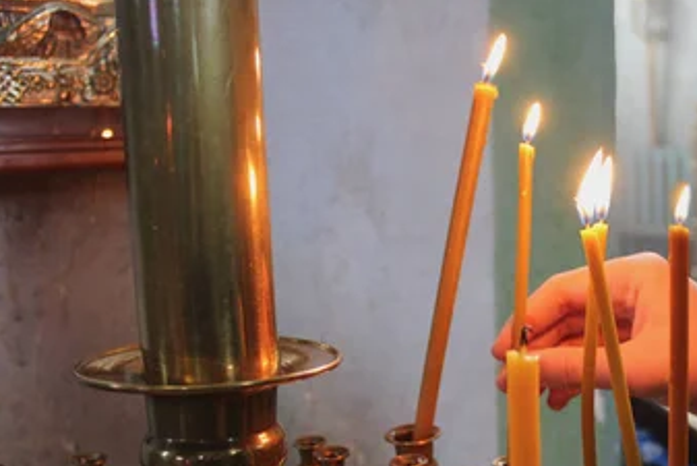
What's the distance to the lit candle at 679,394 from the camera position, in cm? Roughly 69.0 cm from the viewpoint.
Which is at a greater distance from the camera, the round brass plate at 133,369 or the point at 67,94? I'd go with the point at 67,94.
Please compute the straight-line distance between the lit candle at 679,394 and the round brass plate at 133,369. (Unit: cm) Somewhere around 27.1 cm.
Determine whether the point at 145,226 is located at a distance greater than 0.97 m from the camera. No
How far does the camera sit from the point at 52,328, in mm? 1065 mm.
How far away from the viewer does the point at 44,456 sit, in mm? That's 1072 mm.
